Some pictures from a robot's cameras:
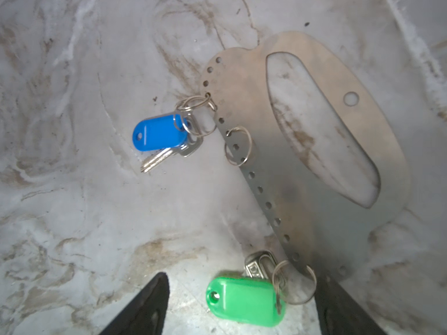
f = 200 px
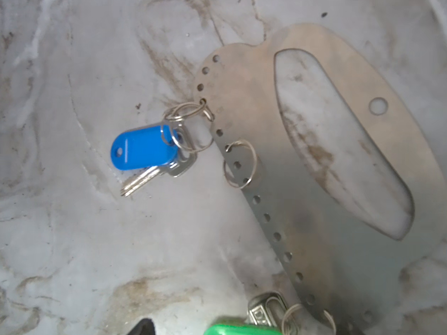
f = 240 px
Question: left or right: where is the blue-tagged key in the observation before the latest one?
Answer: left

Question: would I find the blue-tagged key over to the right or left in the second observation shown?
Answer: left

